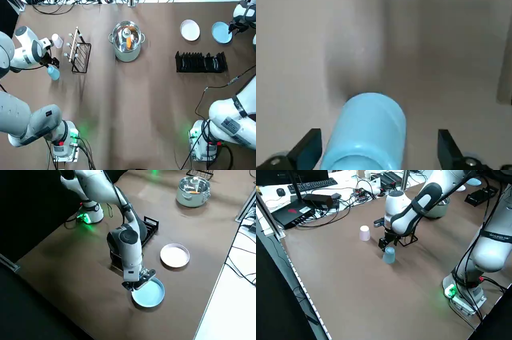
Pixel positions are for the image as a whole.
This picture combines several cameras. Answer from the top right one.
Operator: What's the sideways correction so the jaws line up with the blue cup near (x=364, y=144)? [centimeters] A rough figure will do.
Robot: left: 1 cm
